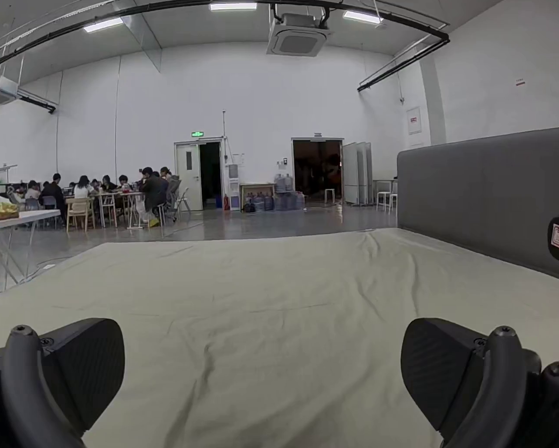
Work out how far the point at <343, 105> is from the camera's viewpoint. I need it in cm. 723.7
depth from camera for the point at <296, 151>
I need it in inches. 295.2
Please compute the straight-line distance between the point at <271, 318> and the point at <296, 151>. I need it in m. 7.349
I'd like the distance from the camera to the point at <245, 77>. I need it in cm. 653.7
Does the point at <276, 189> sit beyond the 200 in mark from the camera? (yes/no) Yes
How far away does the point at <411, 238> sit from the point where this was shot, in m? 1.261
